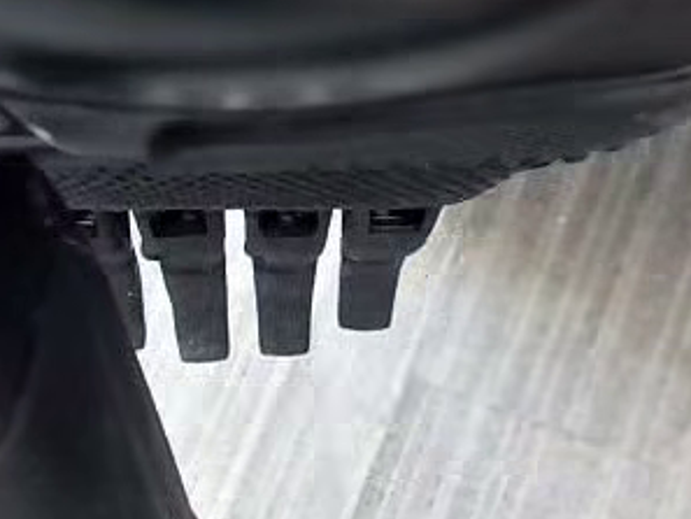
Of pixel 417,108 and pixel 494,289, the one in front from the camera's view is pixel 417,108.
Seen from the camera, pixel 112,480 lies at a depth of 6.4 centimeters.
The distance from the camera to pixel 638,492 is 56.4 centimeters.
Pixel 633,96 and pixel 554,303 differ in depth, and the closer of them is pixel 633,96.
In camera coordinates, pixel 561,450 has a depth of 57.7 centimeters.
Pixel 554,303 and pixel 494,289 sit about 4.9 centimeters from each other.
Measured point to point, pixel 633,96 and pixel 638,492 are 56.5 centimeters apart.
